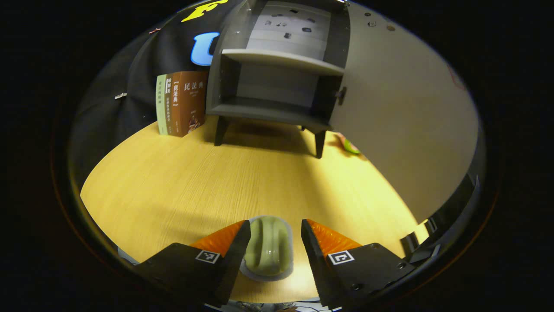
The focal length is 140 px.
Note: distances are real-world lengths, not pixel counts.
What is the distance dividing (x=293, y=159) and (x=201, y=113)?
43.6 centimetres

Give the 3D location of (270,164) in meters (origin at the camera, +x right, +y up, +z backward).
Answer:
(-0.013, -0.023, -0.398)

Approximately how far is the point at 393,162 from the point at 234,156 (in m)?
0.392

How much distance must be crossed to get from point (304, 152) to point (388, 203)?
38.1 cm

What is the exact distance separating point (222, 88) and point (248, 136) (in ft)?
0.761

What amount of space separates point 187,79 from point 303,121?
424 millimetres

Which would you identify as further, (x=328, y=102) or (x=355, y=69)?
(x=328, y=102)

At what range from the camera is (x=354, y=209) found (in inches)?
11.82

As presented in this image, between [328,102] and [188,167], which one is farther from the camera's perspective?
[328,102]

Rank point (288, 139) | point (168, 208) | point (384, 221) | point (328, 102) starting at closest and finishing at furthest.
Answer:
point (168, 208), point (384, 221), point (328, 102), point (288, 139)

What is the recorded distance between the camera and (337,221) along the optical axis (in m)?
0.262

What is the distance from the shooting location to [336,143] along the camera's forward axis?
643 mm

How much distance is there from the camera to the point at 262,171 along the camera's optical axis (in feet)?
1.196

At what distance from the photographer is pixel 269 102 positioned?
1.626 feet

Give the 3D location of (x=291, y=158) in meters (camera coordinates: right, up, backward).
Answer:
(0.054, -0.002, -0.448)

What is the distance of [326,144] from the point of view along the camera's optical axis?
60.4cm

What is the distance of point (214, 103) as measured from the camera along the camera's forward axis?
33.4cm

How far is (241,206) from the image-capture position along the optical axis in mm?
260

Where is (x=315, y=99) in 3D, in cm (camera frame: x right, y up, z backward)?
(16.5, 27.3, -51.0)

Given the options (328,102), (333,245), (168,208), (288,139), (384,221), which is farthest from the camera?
(288,139)

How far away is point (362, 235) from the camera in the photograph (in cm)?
22.6

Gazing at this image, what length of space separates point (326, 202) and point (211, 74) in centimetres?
47.4

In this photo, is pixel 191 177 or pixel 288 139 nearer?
pixel 191 177
